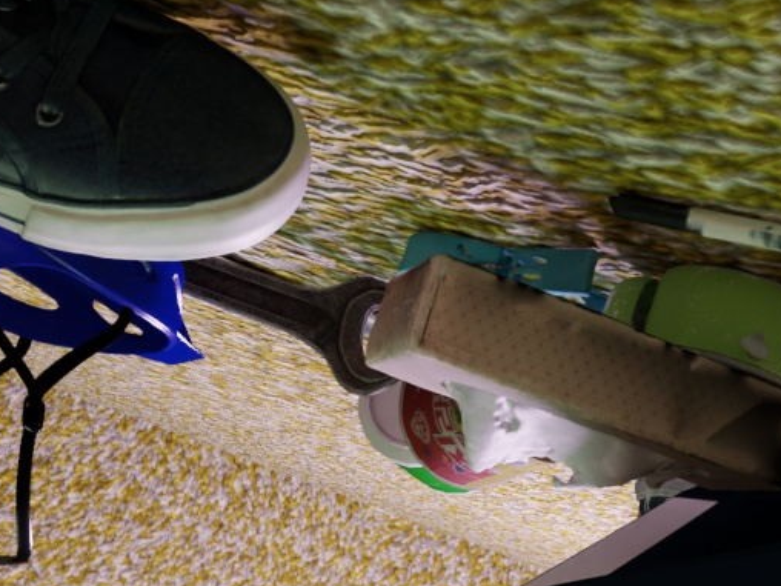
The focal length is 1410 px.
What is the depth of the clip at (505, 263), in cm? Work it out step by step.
Endpoints: (402, 253), (607, 293)
Actual size ≈ 10.3 cm
Size in pixels = √((607 - 402)² + (293 - 253)²) = 209 px
Depth = focal length · actual size / size in pixels = 1410 · 10.3 / 209 = 69.5 cm
